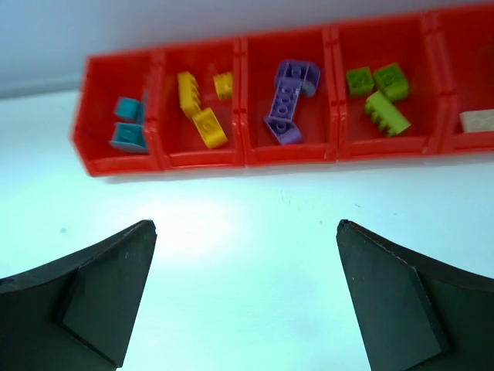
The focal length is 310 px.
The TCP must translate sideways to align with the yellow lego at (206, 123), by 5.8 centimetres to the left.
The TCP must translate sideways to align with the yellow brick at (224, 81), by 3.3 centimetres to the left.
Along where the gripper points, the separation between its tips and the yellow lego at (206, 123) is 28.0 centimetres.
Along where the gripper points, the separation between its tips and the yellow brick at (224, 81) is 34.5 centimetres.
